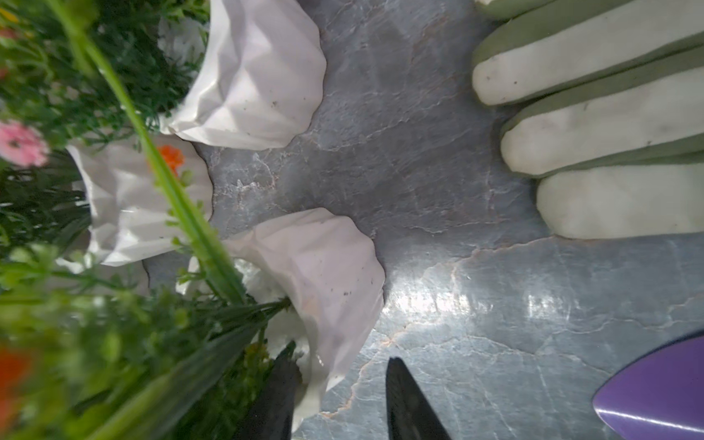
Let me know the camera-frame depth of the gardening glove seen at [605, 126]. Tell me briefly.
Looks like 12.0 cm.
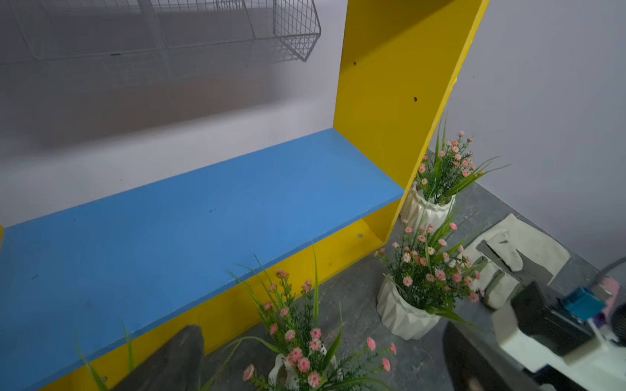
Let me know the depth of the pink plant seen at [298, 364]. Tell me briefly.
Looks like 22.3 cm.
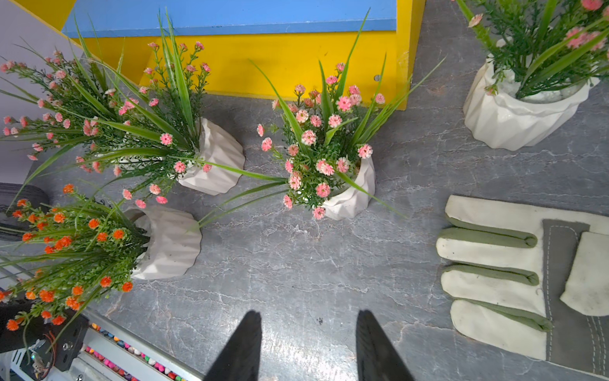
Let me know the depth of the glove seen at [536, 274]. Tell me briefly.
Looks like 25.4 cm.
